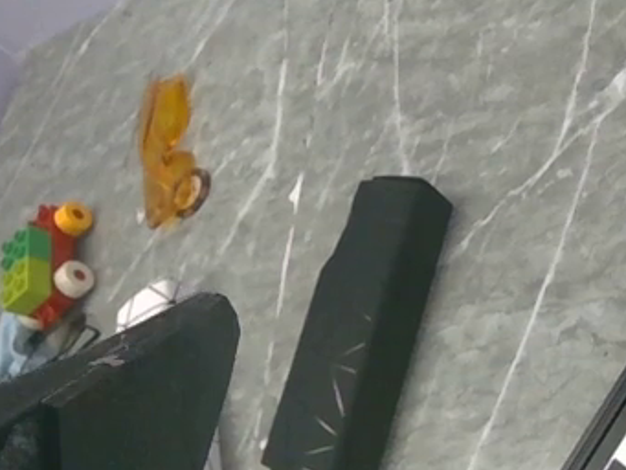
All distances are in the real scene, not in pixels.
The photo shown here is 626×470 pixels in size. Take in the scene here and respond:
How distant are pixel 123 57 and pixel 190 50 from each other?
11.2 cm

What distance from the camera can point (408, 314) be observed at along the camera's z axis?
41.8 cm

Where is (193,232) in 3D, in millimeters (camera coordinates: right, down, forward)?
(-83, -2, 610)

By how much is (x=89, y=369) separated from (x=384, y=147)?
1.309 feet

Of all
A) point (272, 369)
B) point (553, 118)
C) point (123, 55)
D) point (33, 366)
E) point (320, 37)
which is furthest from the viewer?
point (123, 55)

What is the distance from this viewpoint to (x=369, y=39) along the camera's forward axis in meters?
0.548

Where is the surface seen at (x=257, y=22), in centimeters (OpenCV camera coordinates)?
(-4.2, -17.1, 66.0)

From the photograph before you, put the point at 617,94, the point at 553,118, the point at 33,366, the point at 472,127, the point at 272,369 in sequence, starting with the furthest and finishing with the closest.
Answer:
the point at 33,366
the point at 272,369
the point at 472,127
the point at 553,118
the point at 617,94

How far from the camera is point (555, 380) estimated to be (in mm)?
354

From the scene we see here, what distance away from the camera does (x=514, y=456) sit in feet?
1.168

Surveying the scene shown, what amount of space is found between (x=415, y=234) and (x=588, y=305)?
0.103 meters

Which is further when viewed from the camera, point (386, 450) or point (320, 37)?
point (320, 37)

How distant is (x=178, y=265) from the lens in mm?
608

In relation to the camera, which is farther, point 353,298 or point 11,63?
point 11,63

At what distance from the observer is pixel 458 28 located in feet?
1.604

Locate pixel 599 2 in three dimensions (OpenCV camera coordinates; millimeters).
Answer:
(157, -129, 415)

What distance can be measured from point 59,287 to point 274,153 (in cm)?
21.0

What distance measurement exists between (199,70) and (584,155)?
39.7cm

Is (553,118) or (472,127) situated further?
(472,127)

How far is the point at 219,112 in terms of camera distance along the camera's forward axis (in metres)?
0.649

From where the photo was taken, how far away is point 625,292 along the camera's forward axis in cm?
34.4

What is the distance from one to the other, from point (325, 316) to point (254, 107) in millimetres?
235

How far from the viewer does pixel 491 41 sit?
1.519 feet
